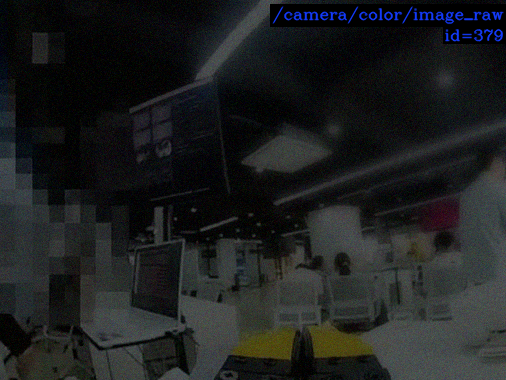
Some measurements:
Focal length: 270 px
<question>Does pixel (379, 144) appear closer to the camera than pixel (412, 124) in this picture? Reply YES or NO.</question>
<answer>NO</answer>
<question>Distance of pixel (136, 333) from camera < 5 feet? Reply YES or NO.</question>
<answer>YES</answer>
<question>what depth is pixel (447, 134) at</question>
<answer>11.2 feet</answer>
